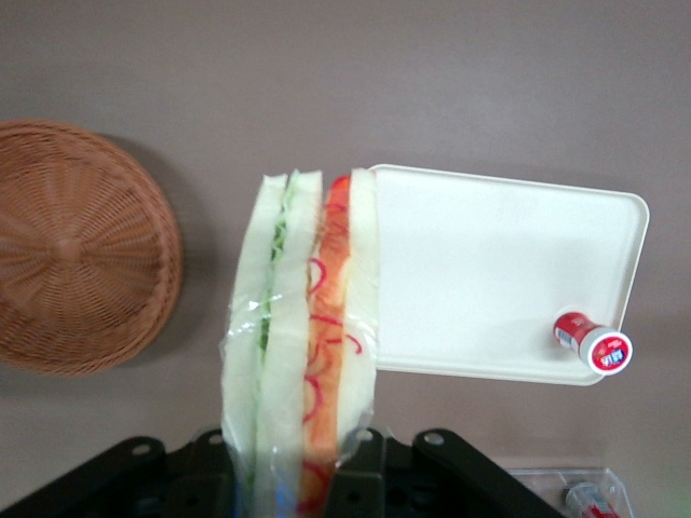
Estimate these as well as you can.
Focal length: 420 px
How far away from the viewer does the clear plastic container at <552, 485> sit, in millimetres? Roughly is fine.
618 mm.
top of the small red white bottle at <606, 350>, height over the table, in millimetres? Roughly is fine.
80 mm.
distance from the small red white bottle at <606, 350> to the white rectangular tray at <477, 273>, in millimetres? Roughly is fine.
172 mm.
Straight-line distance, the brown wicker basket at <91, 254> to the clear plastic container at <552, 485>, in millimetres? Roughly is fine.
715 mm.
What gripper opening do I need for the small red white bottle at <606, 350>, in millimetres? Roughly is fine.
48 mm.
